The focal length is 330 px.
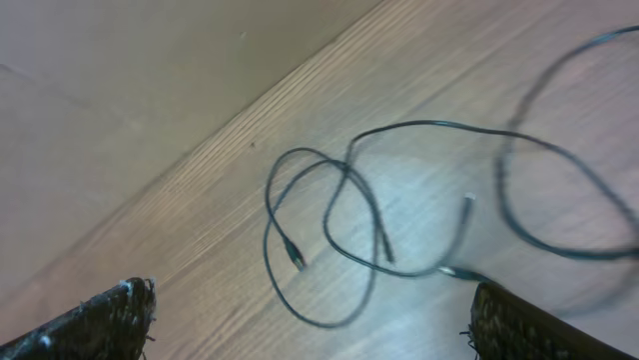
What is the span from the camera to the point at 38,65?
12.54 inches

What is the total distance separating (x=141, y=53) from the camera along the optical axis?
36.2 centimetres

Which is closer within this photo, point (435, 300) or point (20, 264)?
point (435, 300)

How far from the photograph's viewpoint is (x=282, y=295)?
0.432 metres

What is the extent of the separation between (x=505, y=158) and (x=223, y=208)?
39.0 centimetres

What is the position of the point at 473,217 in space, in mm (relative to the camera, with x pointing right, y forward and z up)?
(184, 378, -46)

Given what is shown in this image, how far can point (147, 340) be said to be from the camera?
0.486 m

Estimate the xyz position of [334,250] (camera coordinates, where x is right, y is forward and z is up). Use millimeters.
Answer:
(24, 423, -94)

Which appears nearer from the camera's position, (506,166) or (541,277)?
(541,277)

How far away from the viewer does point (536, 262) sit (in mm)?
348

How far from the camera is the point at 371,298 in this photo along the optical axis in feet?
1.298

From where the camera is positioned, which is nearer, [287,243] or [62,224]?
[287,243]

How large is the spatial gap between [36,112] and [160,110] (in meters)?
0.130

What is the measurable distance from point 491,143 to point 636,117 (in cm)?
14.2

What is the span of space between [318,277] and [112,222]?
0.389 meters

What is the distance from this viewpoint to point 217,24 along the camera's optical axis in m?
0.380

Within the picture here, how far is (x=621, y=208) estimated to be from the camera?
1.097ft

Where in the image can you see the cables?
(348, 225)
